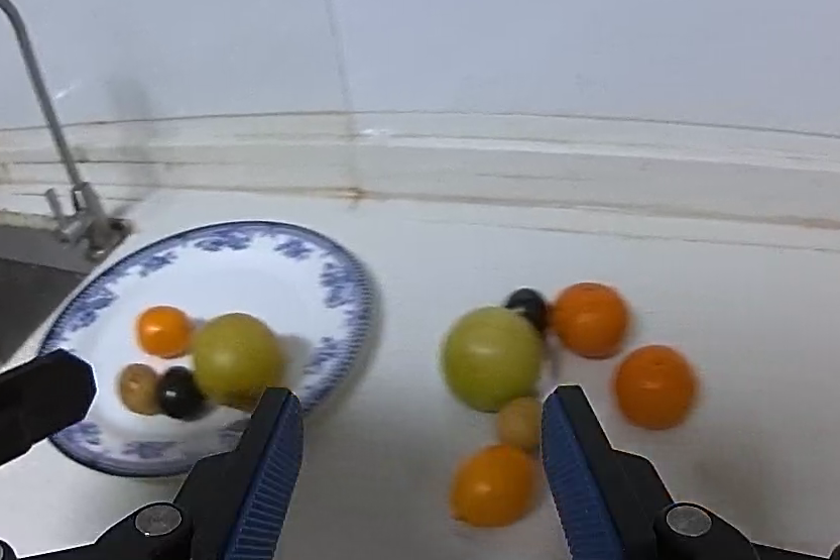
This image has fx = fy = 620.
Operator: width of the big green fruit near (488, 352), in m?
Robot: Approximately 0.048 m.
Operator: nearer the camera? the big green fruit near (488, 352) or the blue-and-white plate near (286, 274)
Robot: The big green fruit.
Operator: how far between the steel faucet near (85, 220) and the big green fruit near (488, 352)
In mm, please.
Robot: Approximately 371 mm.
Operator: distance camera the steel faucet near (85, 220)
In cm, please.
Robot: Approximately 46.8 cm.
